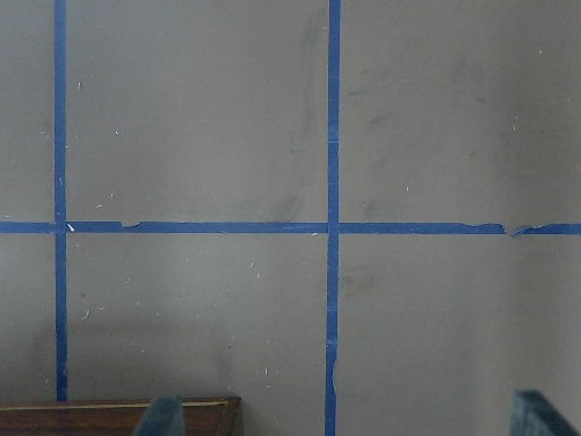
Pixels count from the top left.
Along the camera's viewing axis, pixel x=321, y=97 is 476 millimeters out.
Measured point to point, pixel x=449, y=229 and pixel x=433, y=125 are 93 millimeters apart.
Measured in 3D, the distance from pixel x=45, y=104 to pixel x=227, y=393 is 305 millimeters.
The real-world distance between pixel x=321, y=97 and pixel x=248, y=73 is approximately 68 millimeters.
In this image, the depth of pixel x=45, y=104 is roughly 480 millimeters.
